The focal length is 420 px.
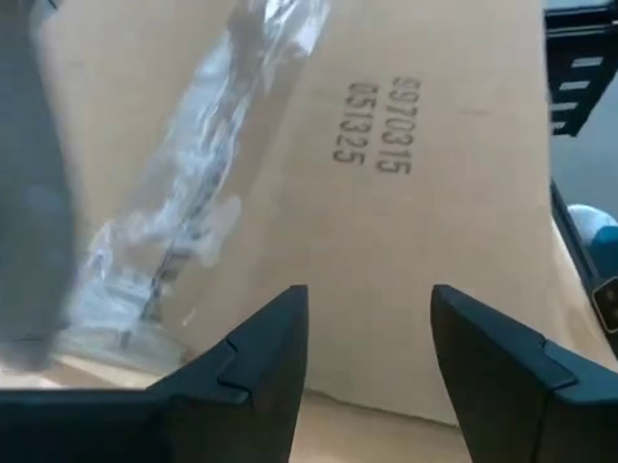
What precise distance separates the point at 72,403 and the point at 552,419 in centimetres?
5.8

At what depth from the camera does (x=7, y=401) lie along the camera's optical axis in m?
0.036

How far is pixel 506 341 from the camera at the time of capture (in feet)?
0.233

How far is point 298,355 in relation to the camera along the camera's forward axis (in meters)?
0.087

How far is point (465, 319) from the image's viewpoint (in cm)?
8.3

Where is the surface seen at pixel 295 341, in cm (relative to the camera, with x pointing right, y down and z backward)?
(-0.3, 2.2, -8.4)

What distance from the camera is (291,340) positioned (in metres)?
0.081

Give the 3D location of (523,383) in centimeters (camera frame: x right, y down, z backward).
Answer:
(3.3, 2.4, -6.2)

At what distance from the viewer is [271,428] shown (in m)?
0.069

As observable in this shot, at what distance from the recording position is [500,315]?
8.3 centimetres

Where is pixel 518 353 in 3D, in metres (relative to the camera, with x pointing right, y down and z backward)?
(0.035, 0.020, -0.066)

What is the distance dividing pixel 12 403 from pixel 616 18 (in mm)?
792

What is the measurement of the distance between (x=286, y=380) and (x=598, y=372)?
0.169ft

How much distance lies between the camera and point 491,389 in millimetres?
72

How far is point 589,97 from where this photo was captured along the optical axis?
64.1 cm

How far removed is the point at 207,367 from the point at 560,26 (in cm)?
73.0
